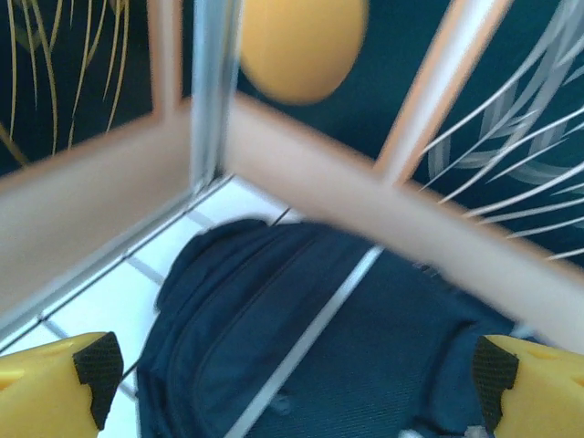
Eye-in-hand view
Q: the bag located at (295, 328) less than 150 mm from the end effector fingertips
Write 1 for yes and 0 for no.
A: 0
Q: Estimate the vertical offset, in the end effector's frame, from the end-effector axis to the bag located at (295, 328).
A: 147 mm down
